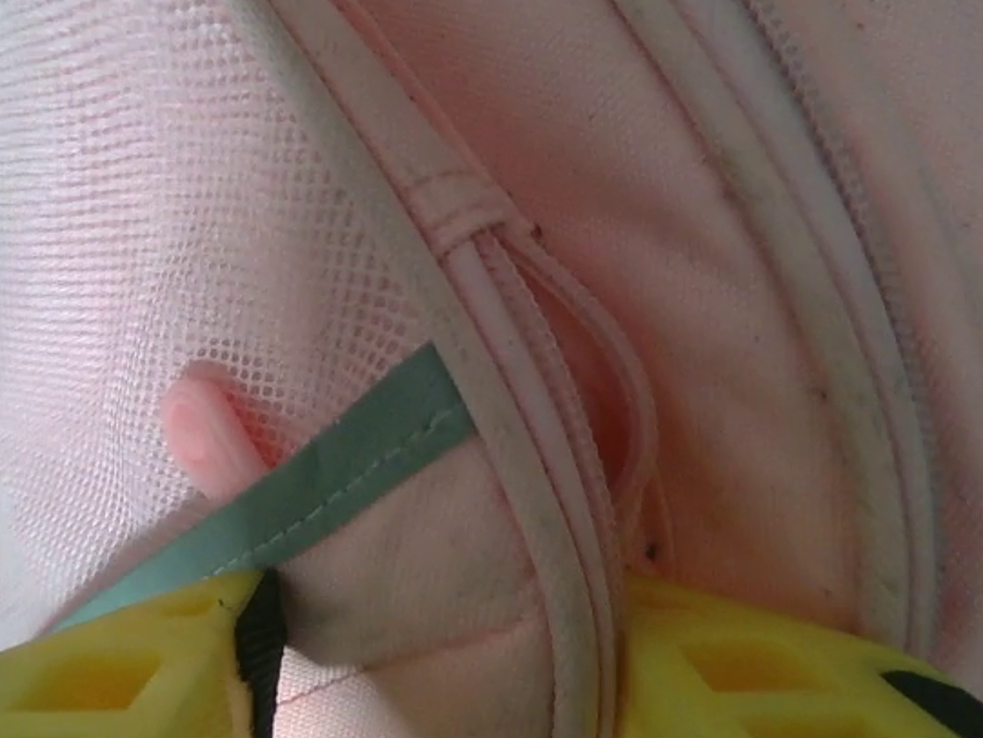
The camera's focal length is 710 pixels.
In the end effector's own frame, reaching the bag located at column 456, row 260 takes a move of 3 mm to the right, 47 mm up and 1 mm back.
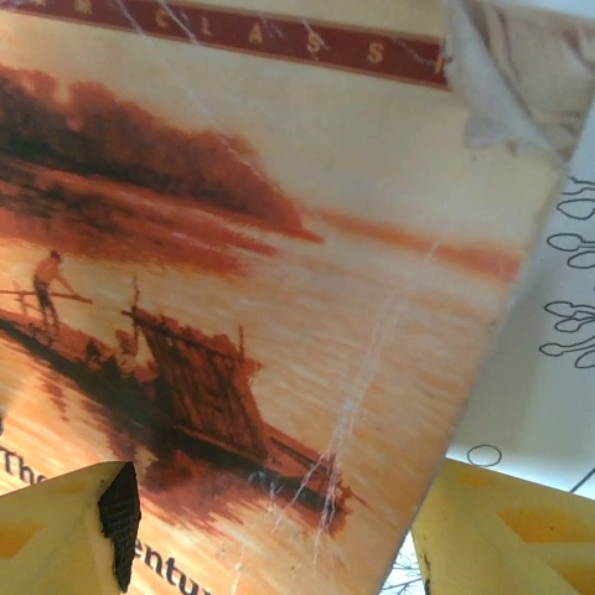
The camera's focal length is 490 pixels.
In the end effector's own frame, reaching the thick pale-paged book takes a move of 6 mm to the left, 52 mm up and 8 mm back.
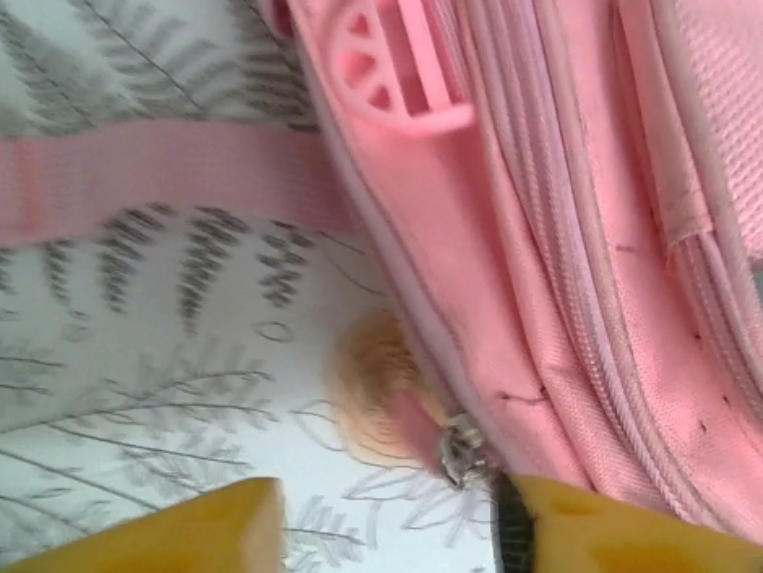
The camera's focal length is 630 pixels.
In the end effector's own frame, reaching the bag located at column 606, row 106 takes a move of 41 mm to the right, 48 mm up and 55 mm forward.
